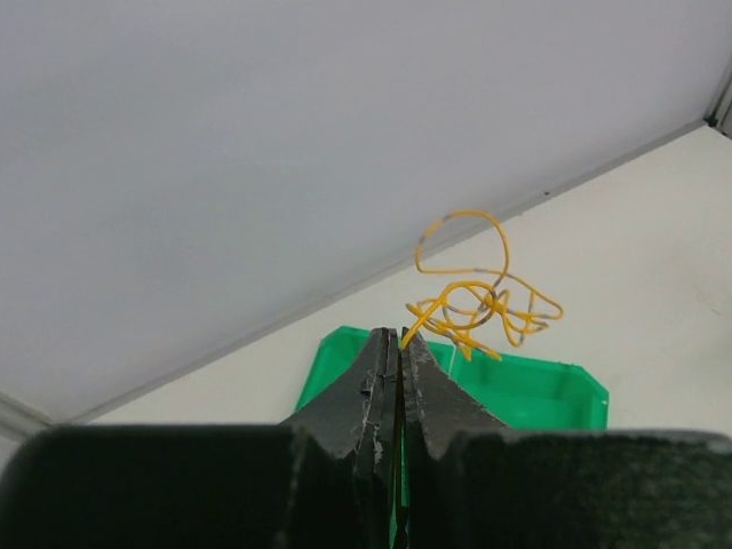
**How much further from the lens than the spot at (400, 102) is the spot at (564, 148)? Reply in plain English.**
Measured from the camera, the spot at (564, 148) sits behind the spot at (400, 102) by 0.180 meters.

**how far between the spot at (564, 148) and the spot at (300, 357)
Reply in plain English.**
Going straight from the spot at (564, 148) to the spot at (300, 357) covers 0.509 meters.

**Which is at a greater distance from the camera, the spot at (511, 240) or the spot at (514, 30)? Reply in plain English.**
Comparing the spot at (514, 30) and the spot at (511, 240), the more distant object is the spot at (511, 240).

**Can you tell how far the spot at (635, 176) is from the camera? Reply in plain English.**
The spot at (635, 176) has a depth from the camera of 0.782 meters.

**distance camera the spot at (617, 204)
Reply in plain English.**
From the lens, the spot at (617, 204) is about 0.756 meters away.

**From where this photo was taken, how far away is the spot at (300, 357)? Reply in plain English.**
The spot at (300, 357) has a depth from the camera of 0.692 meters.

